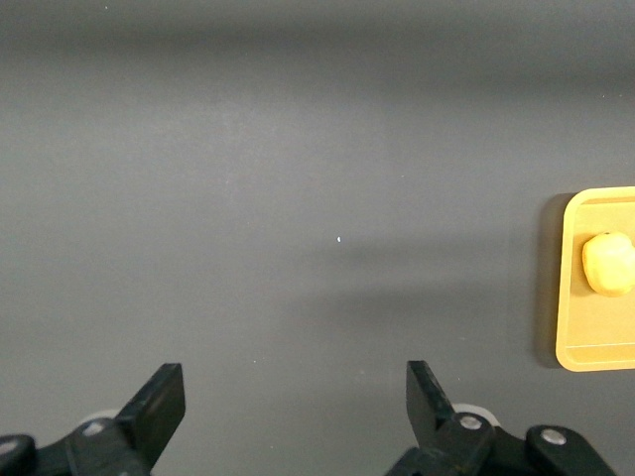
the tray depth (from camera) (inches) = 22.2
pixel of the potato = [607, 264]
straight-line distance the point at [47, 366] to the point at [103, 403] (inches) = 3.8
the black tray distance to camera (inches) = black tray not found
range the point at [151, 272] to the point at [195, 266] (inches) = 2.5
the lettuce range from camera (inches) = no lettuce in view
